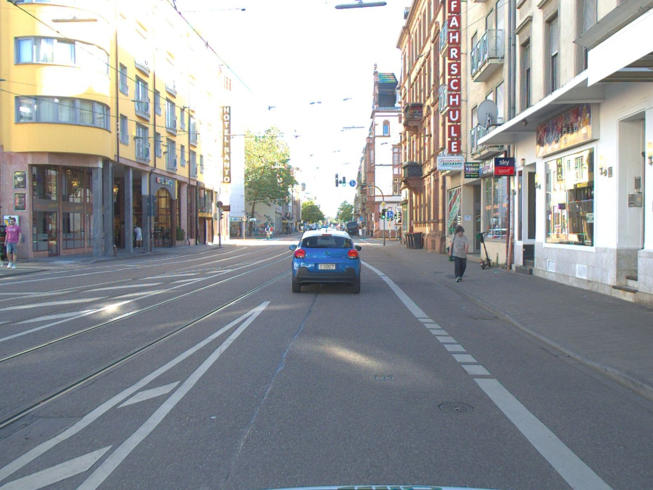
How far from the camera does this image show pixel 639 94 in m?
12.1

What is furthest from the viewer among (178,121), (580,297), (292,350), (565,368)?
(178,121)

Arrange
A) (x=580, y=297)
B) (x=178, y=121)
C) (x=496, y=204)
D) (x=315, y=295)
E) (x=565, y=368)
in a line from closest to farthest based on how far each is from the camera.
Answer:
1. (x=565, y=368)
2. (x=580, y=297)
3. (x=315, y=295)
4. (x=496, y=204)
5. (x=178, y=121)

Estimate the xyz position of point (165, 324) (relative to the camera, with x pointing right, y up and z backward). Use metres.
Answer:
(-2.56, -1.20, -10.60)

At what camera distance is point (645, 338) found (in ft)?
29.0

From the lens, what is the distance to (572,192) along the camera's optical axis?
17.9 m

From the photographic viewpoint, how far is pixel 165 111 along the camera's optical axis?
46.8 meters

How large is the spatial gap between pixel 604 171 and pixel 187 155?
143ft

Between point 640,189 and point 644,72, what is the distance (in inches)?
125

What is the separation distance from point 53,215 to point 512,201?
96.8 ft

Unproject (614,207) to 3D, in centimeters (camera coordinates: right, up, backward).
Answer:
(590, 74, -1327)

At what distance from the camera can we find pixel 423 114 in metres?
44.2

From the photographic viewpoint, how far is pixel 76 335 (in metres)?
9.56

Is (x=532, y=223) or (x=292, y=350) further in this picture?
(x=532, y=223)

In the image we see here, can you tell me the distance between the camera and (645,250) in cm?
1174

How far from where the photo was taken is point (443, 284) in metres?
18.9

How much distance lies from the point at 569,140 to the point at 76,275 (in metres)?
16.3

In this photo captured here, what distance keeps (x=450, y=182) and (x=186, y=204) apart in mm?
26947

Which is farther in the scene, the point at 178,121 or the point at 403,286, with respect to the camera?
the point at 178,121

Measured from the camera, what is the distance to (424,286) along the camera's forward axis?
18.0m

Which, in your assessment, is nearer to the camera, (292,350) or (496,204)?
(292,350)

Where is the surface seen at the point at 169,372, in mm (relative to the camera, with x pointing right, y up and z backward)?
(-1703, -1314, -7245)

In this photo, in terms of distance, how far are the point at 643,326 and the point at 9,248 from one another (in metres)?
24.4
